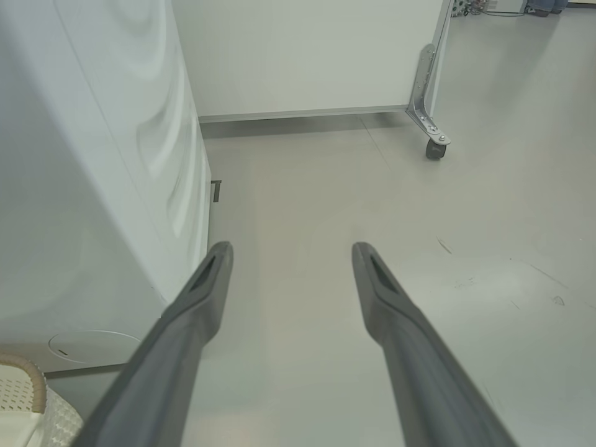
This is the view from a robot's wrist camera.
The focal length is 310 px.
Camera distance of the surface at column 305, row 133?
Answer:
~85.9 cm
Tell me the distance from the viewpoint to the surface at column 341, row 174.
Answer:
~72.9 cm
Tell me the distance from the viewpoint to the surface at column 143, row 375.
Answer:
~5.6 cm
The surface at column 148, row 88 nearer to the lens than the surface at column 187, row 20?
Answer:
yes
Is the separation between the surface at column 166, row 25 and the camera under 20 cm?
Answer:
no
